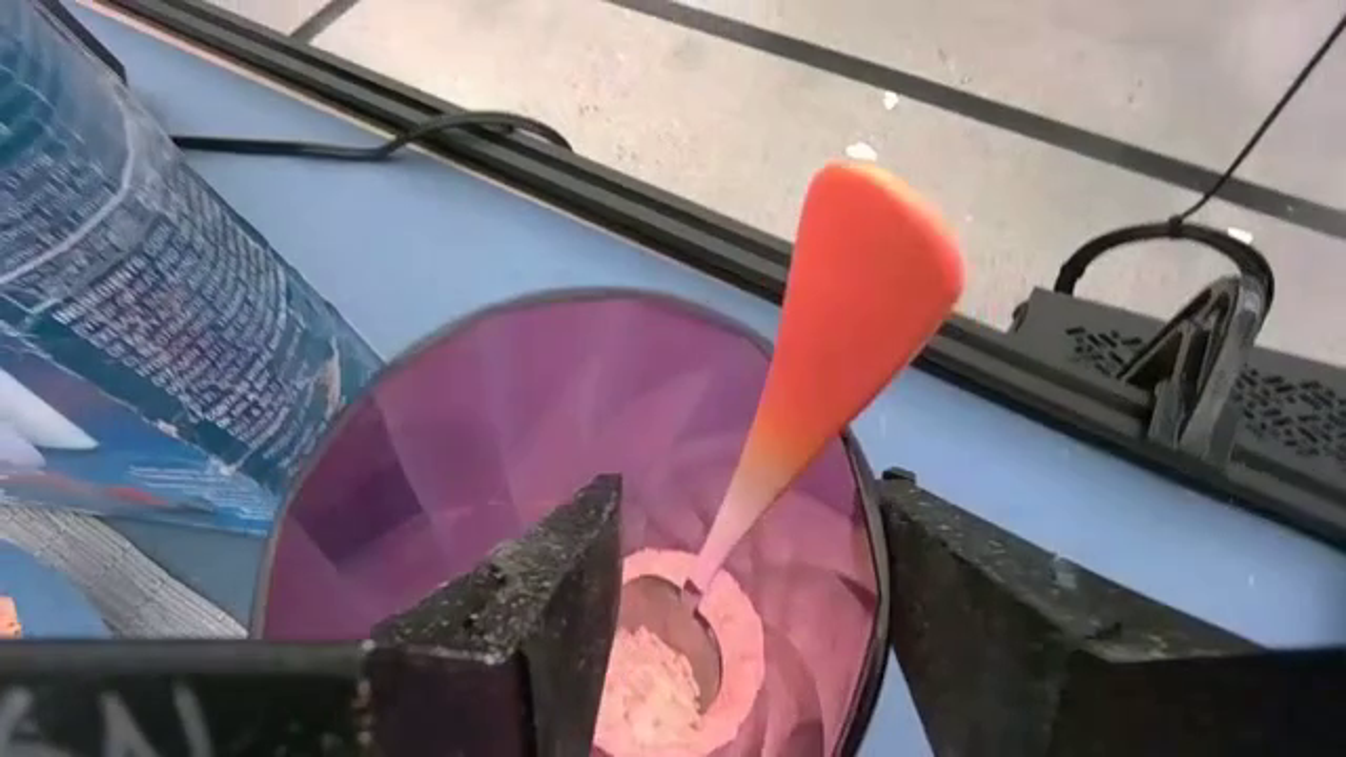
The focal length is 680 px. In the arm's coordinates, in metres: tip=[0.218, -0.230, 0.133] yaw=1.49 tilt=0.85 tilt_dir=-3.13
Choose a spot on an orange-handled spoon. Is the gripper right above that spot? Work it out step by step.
Orange-handled spoon: pixel (810, 379)
Spot straight below the gripper: (741, 497)
Error right in the picture ~ 0.010 m
Error up in the picture ~ 0.008 m
Picture right, in the arm's axes = (cos(yaw), sin(yaw)) = (cos(1.49), sin(1.49)) = (0.081, 0.997)
Picture up, in the arm's axes = (-sin(yaw), cos(yaw)) = (-0.997, 0.081)
Move = error right * picture right + error up * picture up = 0.010 * (0.081, 0.997) + 0.008 * (-0.997, 0.081) = (-0.007, 0.011) m
New position = tip + move = (0.218, -0.230) + (-0.007, 0.011) = (0.211, -0.219) m
Distance to move = sqrt((-0.007)**2 + 0.011**2) = 0.013 m
Lined up (within 0.02 m)? 0.013 < 0.02, so yes
